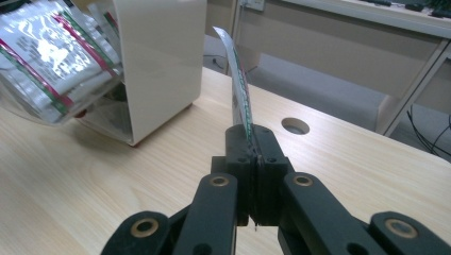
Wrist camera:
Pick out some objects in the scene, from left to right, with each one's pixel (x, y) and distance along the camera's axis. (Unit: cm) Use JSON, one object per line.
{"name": "plastic snack packet", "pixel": [52, 55], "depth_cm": 18.7}
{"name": "plastic snack packet", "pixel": [103, 13], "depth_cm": 20.7}
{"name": "white box", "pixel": [163, 40], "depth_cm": 26.4}
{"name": "black cable", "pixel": [431, 147], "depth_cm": 151.2}

